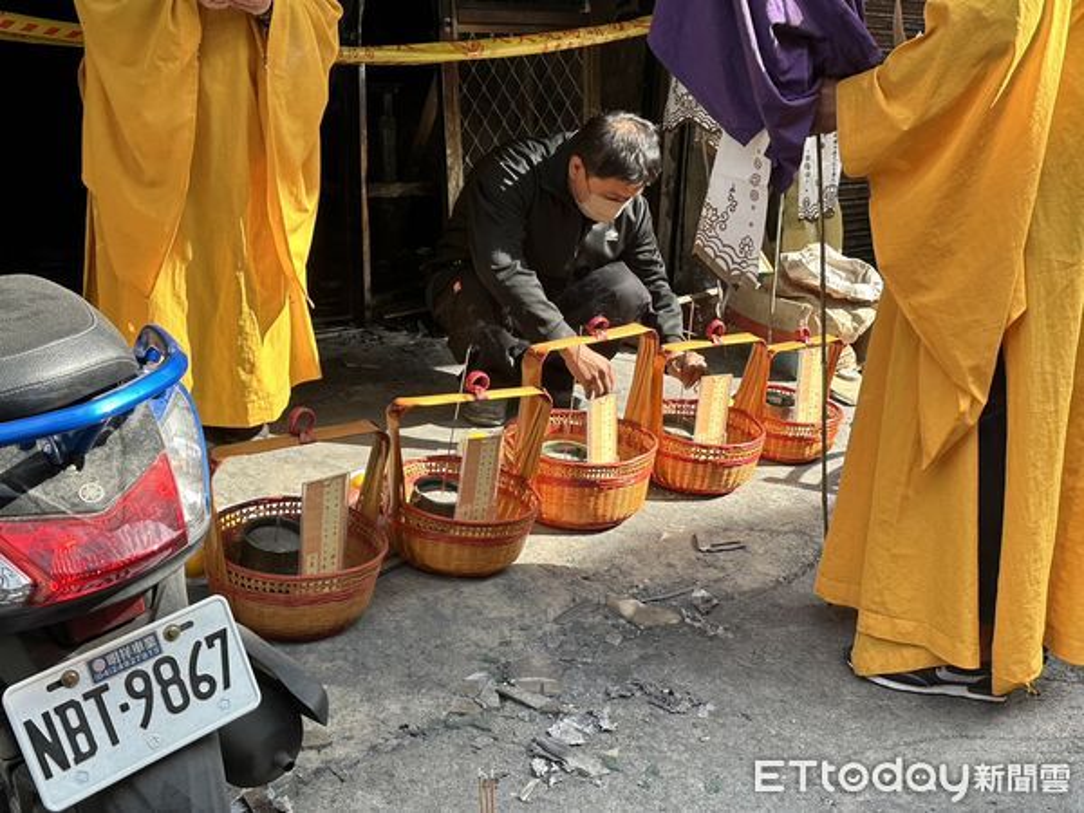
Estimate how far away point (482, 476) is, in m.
2.992
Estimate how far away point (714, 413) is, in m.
3.746
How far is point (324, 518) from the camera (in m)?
2.629
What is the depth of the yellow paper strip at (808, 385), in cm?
412.9
